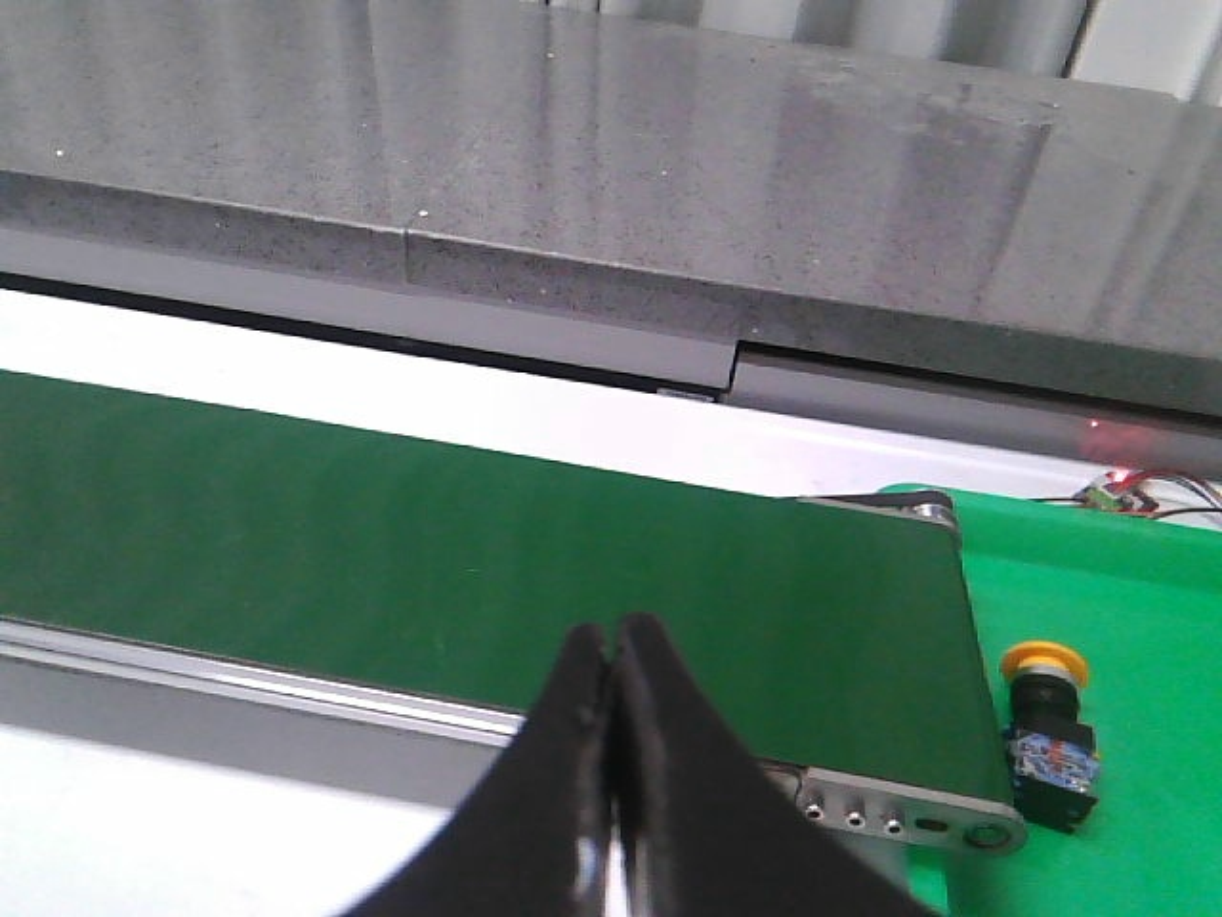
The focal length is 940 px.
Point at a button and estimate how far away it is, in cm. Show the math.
Pixel: (1047, 717)
Edges: (1042, 641), (1061, 831)
Apparent size = sqrt((1061 - 1042)^2 + (831 - 641)^2) = 191 px
Physical size: about 8.2 cm
Distance from the camera = focal length * physical size / apparent size = 940 * 8.2 / 191 = 40.4 cm
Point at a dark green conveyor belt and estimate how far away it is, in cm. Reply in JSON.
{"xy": [476, 554], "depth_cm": 40.9}
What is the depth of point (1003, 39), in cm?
109.2
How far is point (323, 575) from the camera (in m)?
0.39
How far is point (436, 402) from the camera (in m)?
0.61
